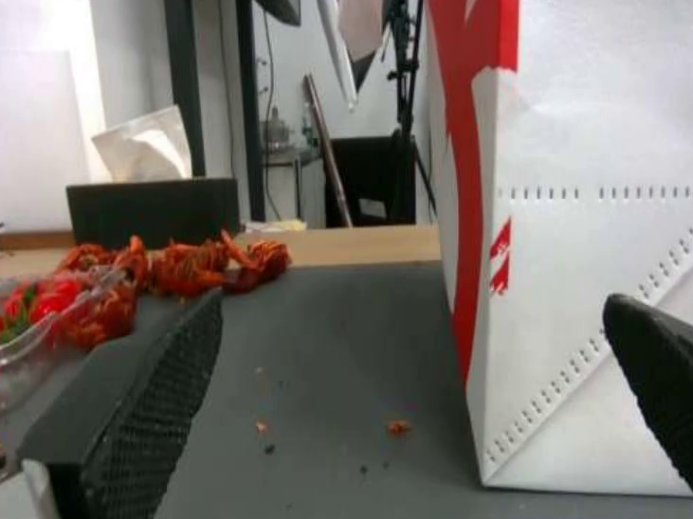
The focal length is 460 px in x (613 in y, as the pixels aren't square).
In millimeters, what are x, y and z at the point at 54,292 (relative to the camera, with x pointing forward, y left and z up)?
(396, 244, -21)

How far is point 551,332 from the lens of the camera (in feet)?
0.62

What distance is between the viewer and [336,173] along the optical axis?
2.69m

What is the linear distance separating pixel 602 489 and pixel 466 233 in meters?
0.11

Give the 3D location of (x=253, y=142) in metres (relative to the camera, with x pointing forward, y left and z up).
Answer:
(1.337, 0.263, 0.249)

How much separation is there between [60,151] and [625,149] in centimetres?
85.2

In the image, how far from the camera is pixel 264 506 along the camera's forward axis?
0.713 ft

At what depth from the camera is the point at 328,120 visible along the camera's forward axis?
9.305 ft

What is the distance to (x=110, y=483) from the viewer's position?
0.247ft

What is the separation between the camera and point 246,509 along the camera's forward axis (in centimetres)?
21.7

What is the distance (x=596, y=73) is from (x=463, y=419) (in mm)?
160

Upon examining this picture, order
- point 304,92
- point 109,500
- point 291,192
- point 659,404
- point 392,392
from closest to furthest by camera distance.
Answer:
point 109,500 < point 659,404 < point 392,392 < point 291,192 < point 304,92

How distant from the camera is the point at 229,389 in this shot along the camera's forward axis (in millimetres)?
320

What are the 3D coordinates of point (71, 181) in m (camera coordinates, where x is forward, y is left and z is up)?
(0.795, 0.459, 0.097)

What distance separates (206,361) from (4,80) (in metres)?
0.88

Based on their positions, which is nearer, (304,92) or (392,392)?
(392,392)

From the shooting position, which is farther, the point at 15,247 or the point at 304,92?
the point at 304,92

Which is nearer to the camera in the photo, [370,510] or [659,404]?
[659,404]

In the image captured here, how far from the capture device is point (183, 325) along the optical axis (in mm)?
101

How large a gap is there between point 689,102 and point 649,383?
0.378 ft

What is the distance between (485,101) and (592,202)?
0.05m

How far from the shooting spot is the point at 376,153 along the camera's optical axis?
8.726 feet

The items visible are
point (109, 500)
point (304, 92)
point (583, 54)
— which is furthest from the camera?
point (304, 92)
